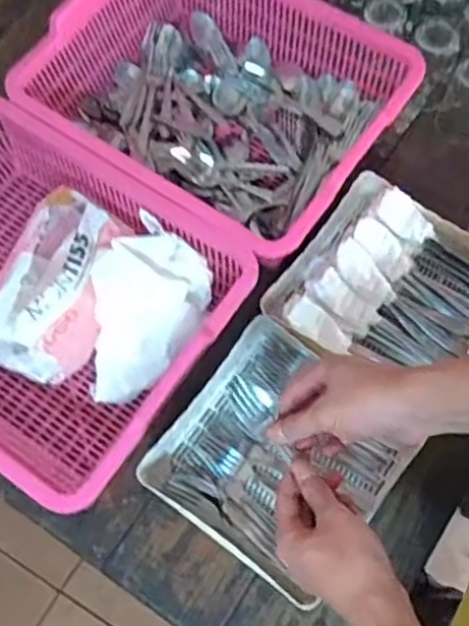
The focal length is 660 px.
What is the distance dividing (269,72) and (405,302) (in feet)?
1.102

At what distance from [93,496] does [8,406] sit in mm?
193

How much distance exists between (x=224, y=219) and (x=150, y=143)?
0.196 meters

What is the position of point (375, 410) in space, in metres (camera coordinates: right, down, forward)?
(0.107, 0.074, 0.495)

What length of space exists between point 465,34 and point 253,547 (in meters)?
0.631

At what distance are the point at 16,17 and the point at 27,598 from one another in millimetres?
1053

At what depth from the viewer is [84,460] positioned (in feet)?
2.344

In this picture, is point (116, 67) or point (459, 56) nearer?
point (459, 56)

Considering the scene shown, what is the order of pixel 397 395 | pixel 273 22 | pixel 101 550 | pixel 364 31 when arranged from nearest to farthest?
1. pixel 397 395
2. pixel 101 550
3. pixel 364 31
4. pixel 273 22

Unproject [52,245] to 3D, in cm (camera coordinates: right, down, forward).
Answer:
(-21.0, -7.7, 78.9)

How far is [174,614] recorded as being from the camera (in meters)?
0.650

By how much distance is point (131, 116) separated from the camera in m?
0.838

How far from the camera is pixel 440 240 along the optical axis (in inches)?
28.80

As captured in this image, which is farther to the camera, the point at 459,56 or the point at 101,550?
the point at 459,56

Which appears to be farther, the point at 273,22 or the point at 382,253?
the point at 273,22

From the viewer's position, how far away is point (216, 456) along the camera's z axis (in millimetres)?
689

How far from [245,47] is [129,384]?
0.485 metres

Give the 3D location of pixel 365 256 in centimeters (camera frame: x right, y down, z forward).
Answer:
(14.3, -6.1, 71.8)

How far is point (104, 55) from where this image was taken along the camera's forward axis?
2.860ft

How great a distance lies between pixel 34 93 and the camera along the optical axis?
0.810 metres

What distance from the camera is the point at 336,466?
687 millimetres

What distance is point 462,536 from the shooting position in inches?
48.57

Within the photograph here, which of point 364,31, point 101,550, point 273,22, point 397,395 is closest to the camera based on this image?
point 397,395
